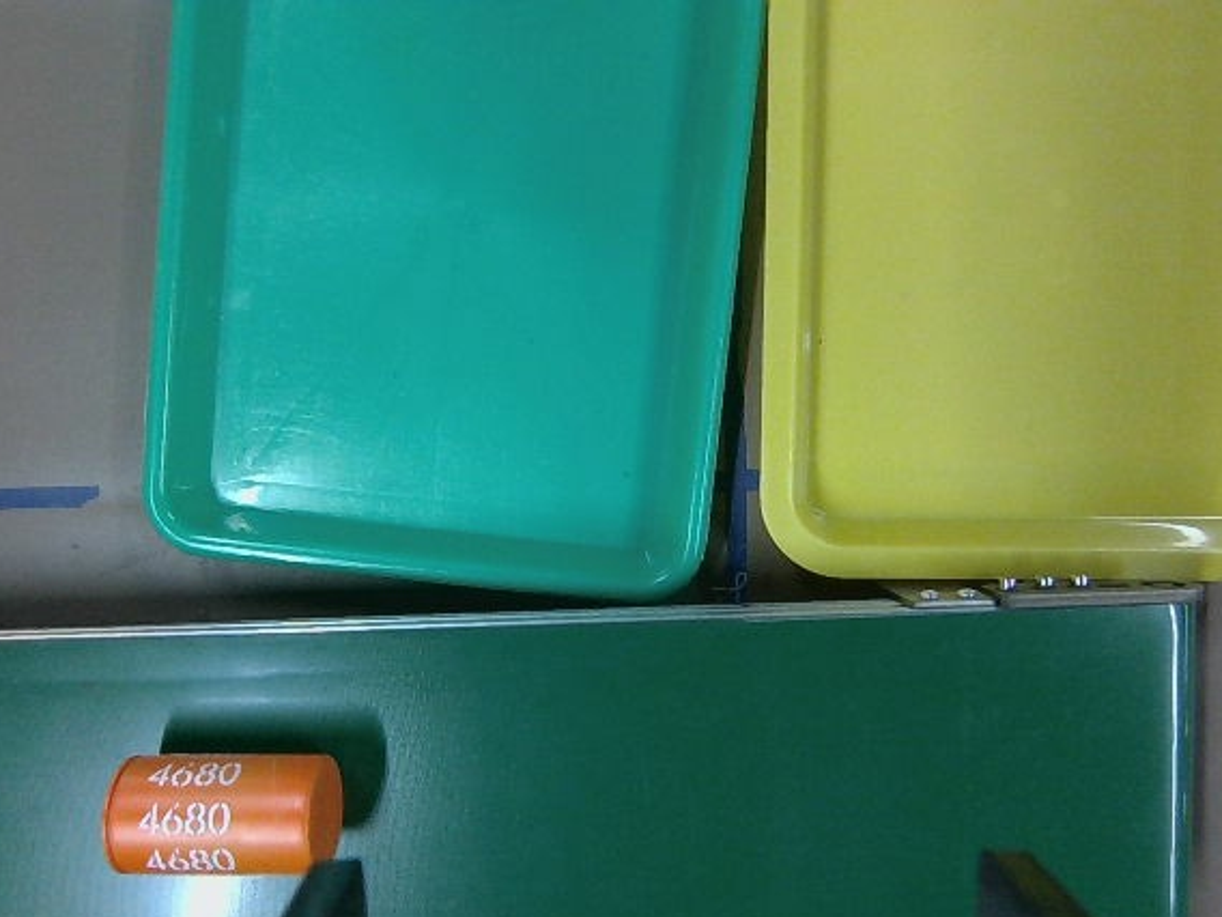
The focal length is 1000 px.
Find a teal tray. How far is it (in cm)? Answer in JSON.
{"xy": [448, 216], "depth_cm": 45.3}
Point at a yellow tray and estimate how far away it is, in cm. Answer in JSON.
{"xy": [1018, 343], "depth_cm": 44.8}
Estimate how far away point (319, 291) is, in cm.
45.8
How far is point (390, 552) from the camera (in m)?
0.45
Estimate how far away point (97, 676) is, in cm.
41.1
